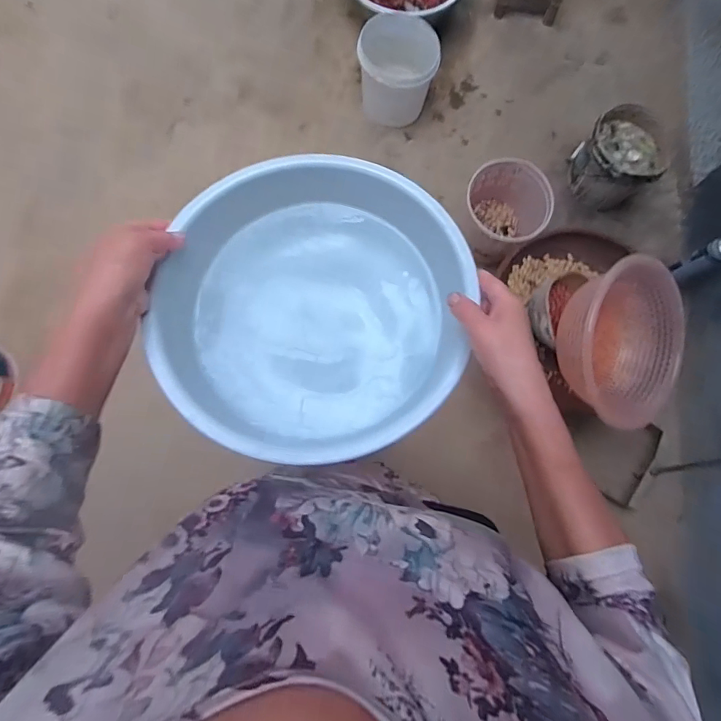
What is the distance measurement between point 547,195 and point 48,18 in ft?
6.46

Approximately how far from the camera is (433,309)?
510mm

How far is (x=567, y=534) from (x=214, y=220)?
455mm

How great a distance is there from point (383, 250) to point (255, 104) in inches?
52.73

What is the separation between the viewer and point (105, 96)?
1771mm

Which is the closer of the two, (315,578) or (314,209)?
(315,578)

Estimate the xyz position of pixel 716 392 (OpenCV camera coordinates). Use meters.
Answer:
(1.019, 0.088, 1.185)

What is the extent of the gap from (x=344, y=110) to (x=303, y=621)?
1.63m

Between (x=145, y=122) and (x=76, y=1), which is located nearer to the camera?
(x=145, y=122)

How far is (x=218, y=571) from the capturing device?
25.2 cm

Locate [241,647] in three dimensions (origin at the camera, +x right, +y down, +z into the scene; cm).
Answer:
(-5.1, 12.6, 21.7)

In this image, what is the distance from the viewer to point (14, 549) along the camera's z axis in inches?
12.76

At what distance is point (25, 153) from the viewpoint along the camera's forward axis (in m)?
1.60

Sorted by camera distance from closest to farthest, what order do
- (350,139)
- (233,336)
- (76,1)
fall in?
(233,336)
(350,139)
(76,1)

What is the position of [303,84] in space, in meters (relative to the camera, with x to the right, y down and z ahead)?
(-0.200, -1.002, 1.543)

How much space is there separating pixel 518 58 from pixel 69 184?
69.50 inches

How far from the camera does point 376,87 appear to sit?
143.1 centimetres

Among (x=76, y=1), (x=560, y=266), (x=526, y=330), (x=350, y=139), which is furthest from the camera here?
(x=76, y=1)

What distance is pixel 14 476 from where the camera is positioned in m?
0.34

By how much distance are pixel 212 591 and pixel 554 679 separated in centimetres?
17.4

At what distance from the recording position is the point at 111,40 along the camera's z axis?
1.75 m

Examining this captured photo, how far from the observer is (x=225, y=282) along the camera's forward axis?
1.678 feet

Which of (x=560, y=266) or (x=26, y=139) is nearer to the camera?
(x=560, y=266)
